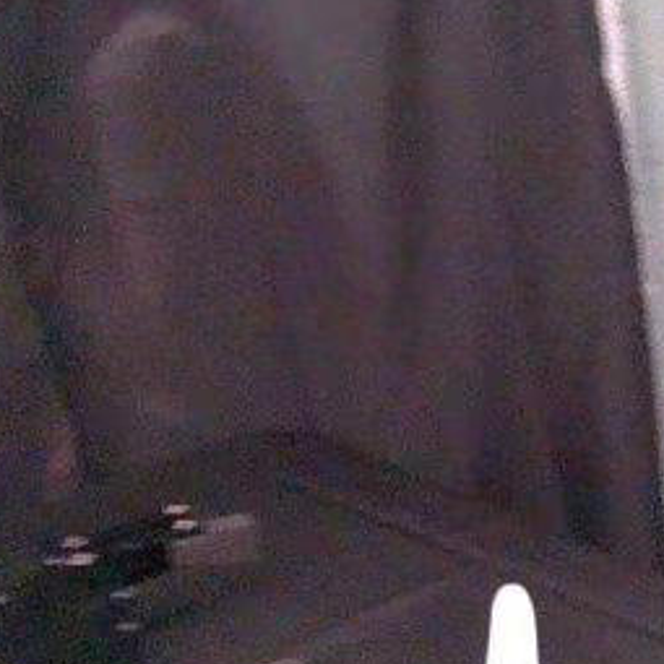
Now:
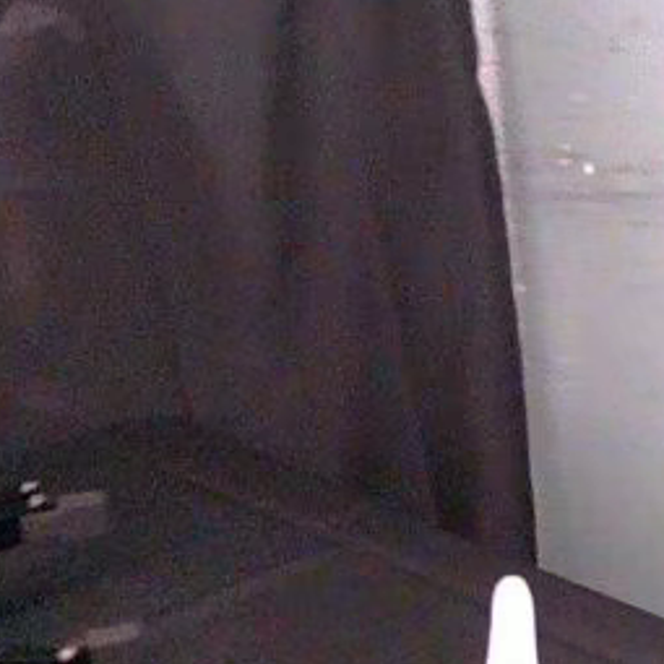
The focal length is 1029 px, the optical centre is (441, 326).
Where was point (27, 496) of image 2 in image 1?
[173, 519]
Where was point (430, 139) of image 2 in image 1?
[554, 135]
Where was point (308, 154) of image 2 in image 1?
[428, 155]
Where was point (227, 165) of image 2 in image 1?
[346, 168]
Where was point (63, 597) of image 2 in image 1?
[201, 618]
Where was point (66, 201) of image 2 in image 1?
[187, 210]
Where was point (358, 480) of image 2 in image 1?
[482, 489]
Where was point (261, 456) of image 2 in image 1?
[389, 468]
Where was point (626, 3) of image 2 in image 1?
out of view
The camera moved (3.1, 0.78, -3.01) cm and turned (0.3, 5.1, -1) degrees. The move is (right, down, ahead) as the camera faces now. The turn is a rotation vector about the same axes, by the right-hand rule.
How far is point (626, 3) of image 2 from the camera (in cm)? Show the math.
Match in image 1: out of view, so can't triangulate
Depth by eye ≈ 80.6 cm
